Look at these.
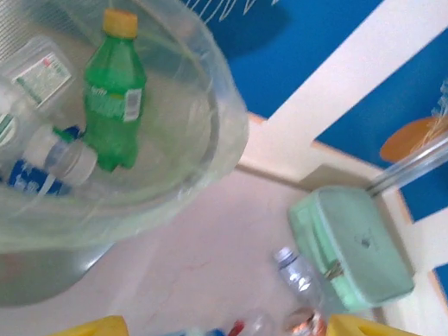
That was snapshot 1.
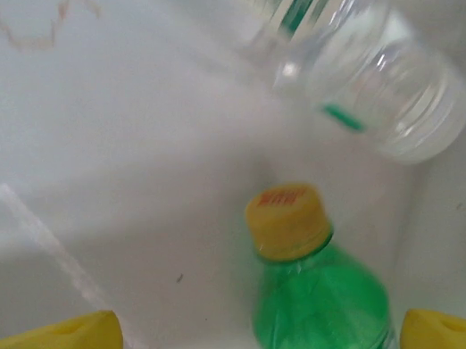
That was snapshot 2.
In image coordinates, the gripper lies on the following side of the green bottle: left.
